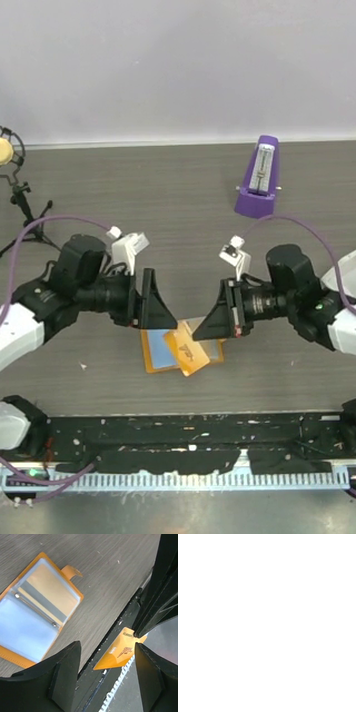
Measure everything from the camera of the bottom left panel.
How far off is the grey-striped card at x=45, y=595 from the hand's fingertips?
151 millimetres

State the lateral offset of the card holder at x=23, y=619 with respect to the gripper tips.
120 millimetres to the left

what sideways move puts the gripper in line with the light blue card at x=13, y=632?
129 millimetres to the left

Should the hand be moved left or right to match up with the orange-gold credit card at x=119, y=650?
right

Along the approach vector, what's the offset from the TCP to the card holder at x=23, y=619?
70 millimetres

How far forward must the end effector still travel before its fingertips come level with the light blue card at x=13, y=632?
51 millimetres

